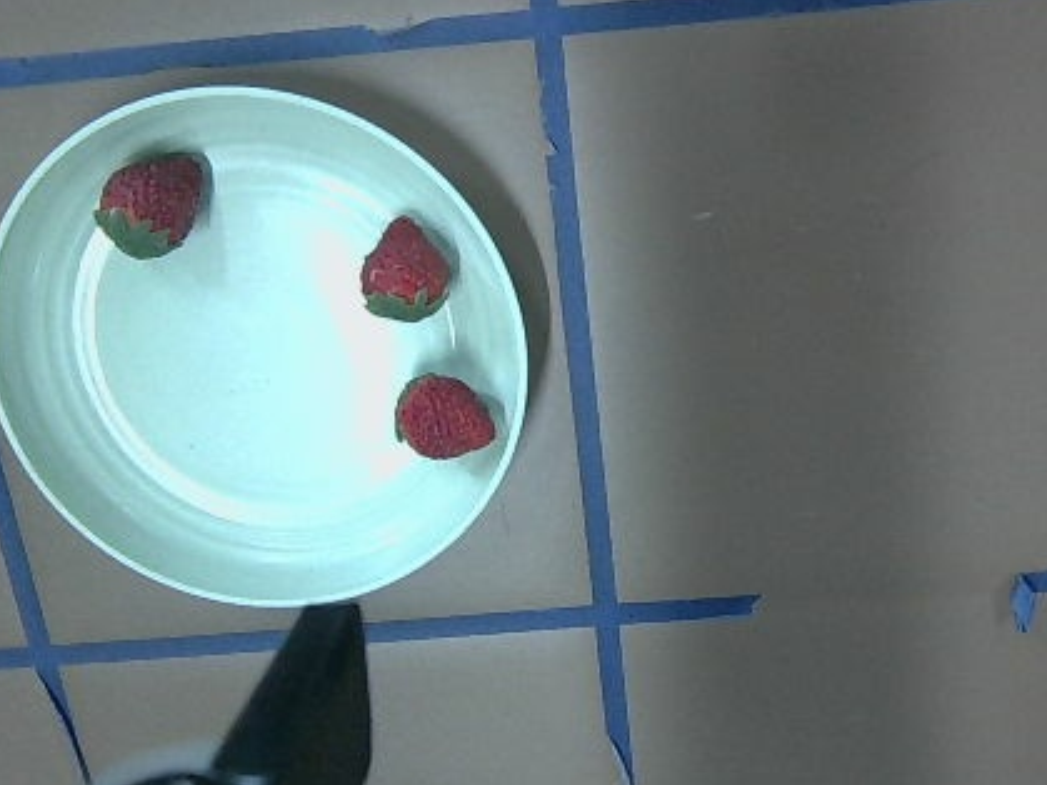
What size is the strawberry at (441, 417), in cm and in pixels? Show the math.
Real span ≈ 3.4 cm
Opposite edges: (396, 417), (491, 417)
Span in pixels = 491 − 396 = 95 px
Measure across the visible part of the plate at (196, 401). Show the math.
Real span ≈ 19.5 cm
Opposite edges: (253, 88), (253, 603)
Span in pixels = 603 − 88 = 515 px
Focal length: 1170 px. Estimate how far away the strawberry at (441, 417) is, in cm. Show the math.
Depth = focal length × real span ÷ span in pixels = 1170 × 3.4 ÷ 95 = 41.9 cm
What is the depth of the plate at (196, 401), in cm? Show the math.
Depth = focal length × real span ÷ span in pixels = 1170 × 19.5 ÷ 515 = 44.3 cm
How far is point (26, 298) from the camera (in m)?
0.424
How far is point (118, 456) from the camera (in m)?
0.449
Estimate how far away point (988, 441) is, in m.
0.452
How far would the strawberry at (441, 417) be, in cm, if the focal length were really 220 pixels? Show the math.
Depth = focal length × real span ÷ span in pixels = 220 × 3.4 ÷ 95 = 7.9 cm
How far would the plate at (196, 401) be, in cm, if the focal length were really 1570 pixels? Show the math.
Depth = focal length × real span ÷ span in pixels = 1570 × 19.5 ÷ 515 = 59.4 cm
